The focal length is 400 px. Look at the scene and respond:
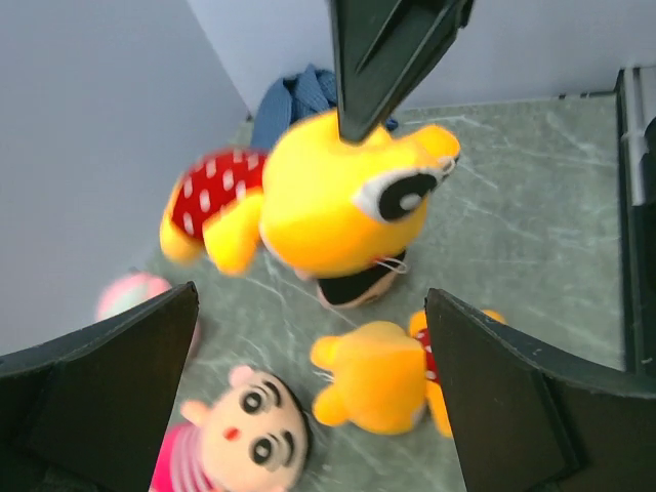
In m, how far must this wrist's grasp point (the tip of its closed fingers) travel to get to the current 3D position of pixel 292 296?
0.417

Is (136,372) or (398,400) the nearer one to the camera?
(136,372)

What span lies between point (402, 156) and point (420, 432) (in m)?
0.326

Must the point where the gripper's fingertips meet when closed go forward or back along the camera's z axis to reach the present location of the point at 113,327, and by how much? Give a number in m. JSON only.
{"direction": "back", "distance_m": 0.048}

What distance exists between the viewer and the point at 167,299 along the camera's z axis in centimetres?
12.6

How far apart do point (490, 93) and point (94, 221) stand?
707mm

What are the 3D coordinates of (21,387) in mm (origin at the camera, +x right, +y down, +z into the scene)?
(-51, 23, 66)

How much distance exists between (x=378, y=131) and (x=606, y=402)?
17.6 cm

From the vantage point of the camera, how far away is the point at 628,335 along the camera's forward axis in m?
0.391

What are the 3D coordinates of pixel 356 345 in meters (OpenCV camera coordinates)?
(0.029, 0.096, 0.397)

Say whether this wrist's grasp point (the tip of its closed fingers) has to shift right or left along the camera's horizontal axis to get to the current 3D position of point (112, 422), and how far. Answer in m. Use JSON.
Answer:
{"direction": "left", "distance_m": 0.044}

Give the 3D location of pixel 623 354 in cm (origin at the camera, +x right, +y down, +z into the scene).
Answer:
(28.8, 10.2, 38.4)

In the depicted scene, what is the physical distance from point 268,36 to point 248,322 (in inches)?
21.39

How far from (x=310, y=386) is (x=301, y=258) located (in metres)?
0.315

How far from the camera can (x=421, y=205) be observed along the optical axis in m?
0.201

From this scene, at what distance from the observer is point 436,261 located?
51.6 cm

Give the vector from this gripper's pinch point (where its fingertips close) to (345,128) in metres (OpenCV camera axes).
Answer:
(0.016, -0.079, 0.055)

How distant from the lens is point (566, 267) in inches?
17.87

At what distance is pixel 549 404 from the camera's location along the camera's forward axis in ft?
0.221

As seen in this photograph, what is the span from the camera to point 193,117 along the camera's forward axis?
0.797m

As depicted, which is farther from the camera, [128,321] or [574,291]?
[574,291]

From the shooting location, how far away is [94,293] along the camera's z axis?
2.167 feet

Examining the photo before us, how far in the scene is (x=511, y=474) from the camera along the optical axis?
82mm

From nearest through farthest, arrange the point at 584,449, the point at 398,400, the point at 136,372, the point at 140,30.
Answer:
the point at 584,449 → the point at 136,372 → the point at 398,400 → the point at 140,30

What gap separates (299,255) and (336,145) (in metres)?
0.059

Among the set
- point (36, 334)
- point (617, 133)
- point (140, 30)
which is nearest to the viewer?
point (617, 133)

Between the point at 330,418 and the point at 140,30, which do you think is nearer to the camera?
the point at 330,418
